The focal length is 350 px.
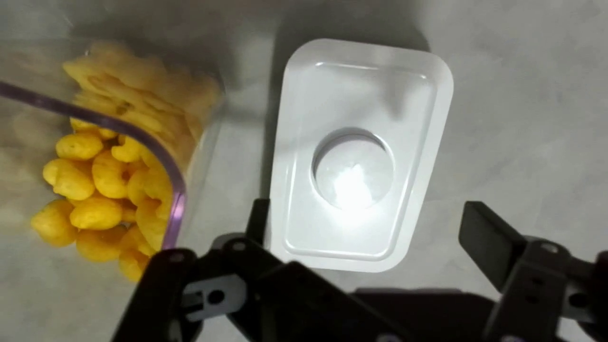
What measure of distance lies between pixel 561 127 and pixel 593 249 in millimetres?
131

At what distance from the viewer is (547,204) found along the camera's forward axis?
0.966ft

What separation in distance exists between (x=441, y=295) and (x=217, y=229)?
225mm

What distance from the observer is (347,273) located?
315mm

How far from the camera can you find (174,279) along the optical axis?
0.097m

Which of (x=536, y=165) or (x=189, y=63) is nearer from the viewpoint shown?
(x=189, y=63)

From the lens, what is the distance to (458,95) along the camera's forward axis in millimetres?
254

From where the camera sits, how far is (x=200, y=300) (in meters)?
0.111

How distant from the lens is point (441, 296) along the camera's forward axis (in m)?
0.095

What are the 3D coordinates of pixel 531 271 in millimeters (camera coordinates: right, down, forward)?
(62, 27, 96)

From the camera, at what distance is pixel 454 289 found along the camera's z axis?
32.7 centimetres

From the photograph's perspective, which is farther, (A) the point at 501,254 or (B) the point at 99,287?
(B) the point at 99,287

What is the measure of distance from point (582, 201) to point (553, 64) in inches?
4.96

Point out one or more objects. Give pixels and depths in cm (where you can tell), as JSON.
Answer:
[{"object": "box", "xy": [176, 190]}, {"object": "lid", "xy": [361, 156], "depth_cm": 25.0}]

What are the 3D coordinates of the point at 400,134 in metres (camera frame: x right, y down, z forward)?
(0.070, -0.028, 0.260)

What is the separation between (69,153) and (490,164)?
0.974ft

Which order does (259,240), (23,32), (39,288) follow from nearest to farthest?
(259,240) → (23,32) → (39,288)

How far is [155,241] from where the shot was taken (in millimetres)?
202
